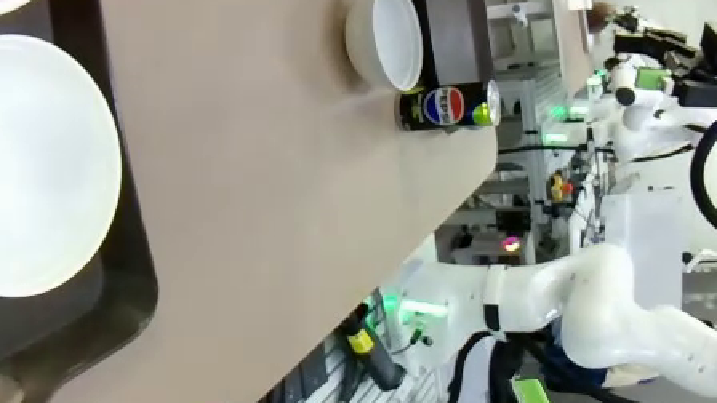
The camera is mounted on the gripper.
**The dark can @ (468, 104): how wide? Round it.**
Approx. 2 inches

